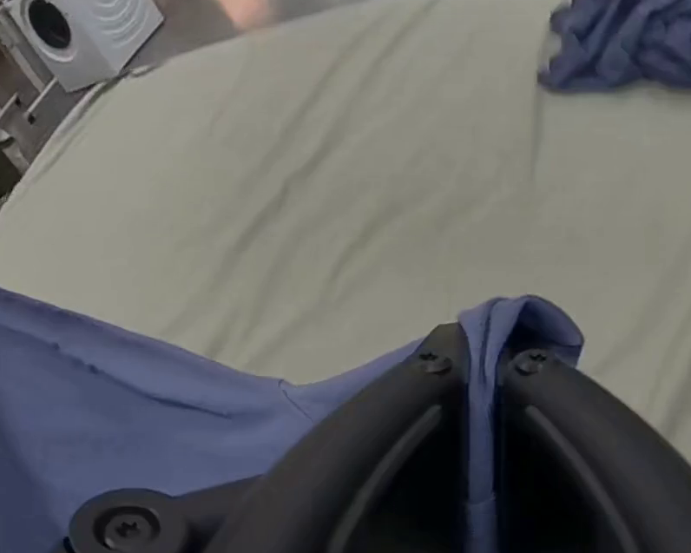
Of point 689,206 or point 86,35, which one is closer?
point 689,206

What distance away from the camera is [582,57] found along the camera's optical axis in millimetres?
450

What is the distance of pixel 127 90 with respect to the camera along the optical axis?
1.032 meters

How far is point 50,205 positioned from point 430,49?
765 mm

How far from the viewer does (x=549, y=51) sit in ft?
1.670

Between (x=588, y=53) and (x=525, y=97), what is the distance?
8.7 cm

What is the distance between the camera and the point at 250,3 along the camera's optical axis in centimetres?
245.8

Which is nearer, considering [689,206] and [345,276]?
[689,206]

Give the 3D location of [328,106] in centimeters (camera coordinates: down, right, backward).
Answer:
(-22.3, -2.8, -63.7)

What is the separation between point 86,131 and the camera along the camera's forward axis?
3.301 ft

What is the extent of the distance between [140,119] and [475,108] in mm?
683

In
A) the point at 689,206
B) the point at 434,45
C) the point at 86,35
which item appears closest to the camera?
the point at 689,206

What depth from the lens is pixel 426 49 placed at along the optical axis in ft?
2.028

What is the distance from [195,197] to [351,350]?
1.140ft

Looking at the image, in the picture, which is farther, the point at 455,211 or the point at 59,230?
the point at 59,230

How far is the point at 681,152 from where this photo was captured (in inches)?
14.34

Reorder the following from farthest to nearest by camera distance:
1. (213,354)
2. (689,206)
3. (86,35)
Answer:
(86,35)
(213,354)
(689,206)

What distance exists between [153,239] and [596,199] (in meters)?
0.543

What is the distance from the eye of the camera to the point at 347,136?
586 millimetres

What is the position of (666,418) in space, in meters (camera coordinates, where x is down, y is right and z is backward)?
(0.111, 0.203, -0.283)

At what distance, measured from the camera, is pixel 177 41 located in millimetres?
2568

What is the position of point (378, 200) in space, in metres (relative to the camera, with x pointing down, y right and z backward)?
(-0.077, 0.034, -0.504)

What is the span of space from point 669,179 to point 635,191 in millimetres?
34
